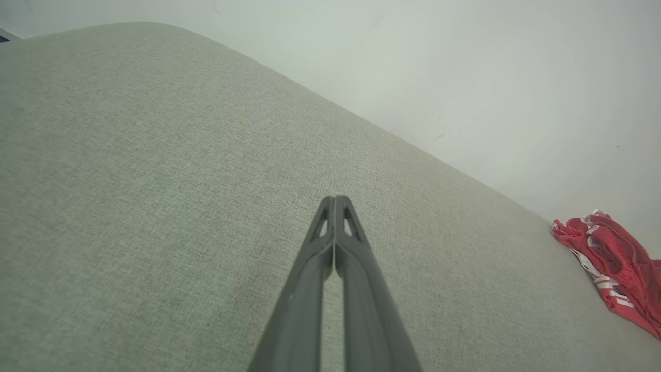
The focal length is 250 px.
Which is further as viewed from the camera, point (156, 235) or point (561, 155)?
point (561, 155)

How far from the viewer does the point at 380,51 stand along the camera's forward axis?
52.7cm

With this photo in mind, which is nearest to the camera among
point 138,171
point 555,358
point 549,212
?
point 138,171

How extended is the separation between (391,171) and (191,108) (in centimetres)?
23.6

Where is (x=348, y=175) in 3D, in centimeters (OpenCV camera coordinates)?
(1.9, -2.4, 27.4)

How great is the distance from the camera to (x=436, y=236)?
0.274m

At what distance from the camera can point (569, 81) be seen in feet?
1.668

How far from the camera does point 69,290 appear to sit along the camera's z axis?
12.1 cm

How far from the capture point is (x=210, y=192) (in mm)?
190

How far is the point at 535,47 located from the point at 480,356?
593 mm

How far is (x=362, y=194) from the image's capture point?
0.862 feet

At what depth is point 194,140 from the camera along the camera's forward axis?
0.709ft

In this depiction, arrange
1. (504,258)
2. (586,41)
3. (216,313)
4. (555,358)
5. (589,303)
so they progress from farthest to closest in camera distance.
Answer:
(586,41)
(589,303)
(504,258)
(555,358)
(216,313)

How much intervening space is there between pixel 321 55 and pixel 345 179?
0.402 m

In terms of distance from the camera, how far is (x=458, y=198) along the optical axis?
366 mm

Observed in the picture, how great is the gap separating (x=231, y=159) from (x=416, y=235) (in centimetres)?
19.4

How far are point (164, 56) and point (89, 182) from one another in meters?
0.217

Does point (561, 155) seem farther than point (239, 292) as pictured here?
Yes

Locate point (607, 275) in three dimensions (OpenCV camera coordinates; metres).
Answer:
(0.455, 0.128, 0.387)

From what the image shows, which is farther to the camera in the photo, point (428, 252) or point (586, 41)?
point (586, 41)

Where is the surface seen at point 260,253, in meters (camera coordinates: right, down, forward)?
(-0.050, 0.040, 0.178)

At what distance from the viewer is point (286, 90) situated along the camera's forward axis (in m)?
0.368

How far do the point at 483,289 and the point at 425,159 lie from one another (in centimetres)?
23.0
